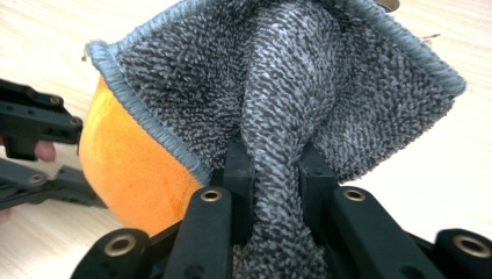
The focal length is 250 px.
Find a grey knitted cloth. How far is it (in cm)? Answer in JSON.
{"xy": [291, 72], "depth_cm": 8.5}
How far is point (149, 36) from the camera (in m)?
0.083
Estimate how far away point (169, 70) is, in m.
0.086
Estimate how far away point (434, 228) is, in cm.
18.9
